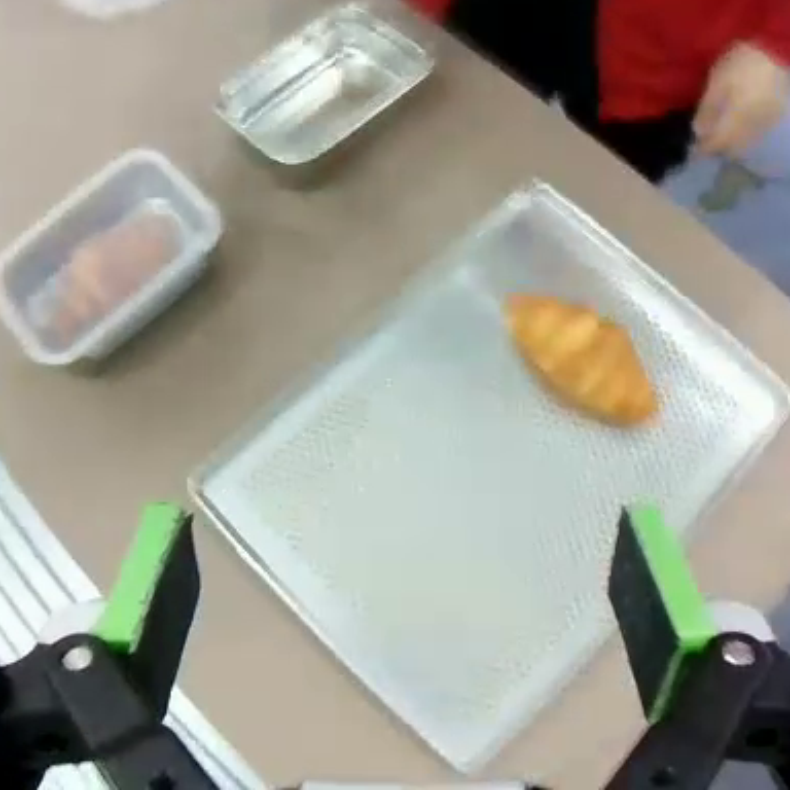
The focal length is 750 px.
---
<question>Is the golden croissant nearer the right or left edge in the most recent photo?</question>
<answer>right</answer>
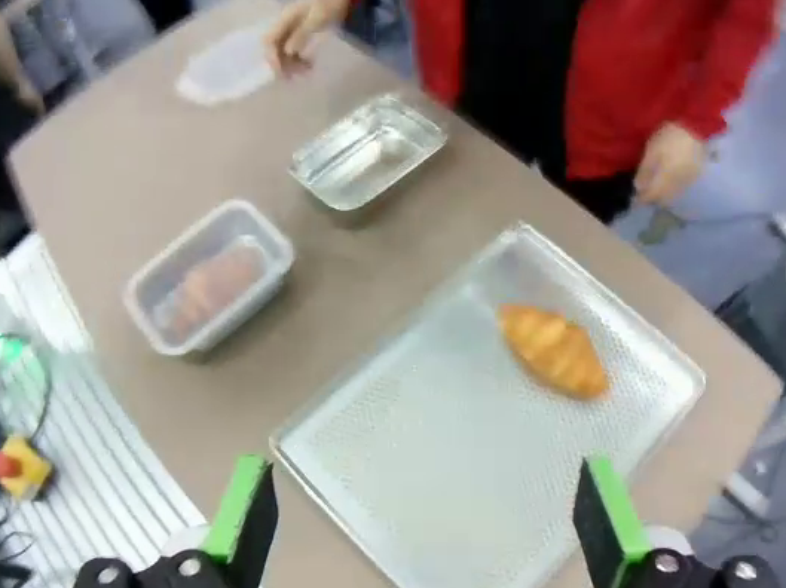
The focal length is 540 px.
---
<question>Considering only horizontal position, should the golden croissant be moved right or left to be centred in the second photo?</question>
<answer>left</answer>
